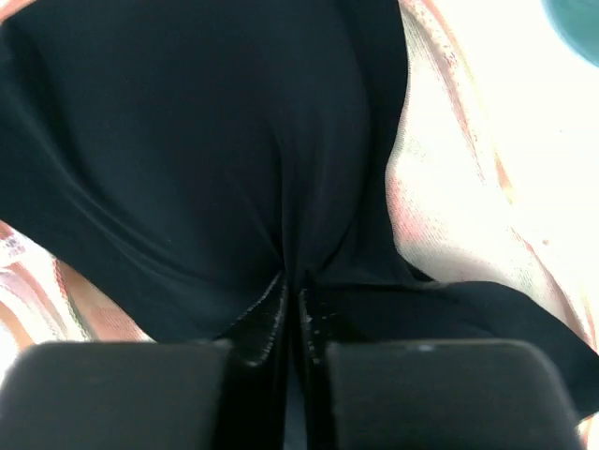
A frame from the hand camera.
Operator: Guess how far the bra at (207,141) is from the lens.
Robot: Maybe 5.6 inches.
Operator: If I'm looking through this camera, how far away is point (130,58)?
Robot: That's 5.3 inches.
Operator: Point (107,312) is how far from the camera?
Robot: 5.8 inches from the camera.
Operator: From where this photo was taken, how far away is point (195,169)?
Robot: The camera is 5.7 inches from point (195,169).
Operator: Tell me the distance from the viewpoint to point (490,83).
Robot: Estimated at 6.0 inches.
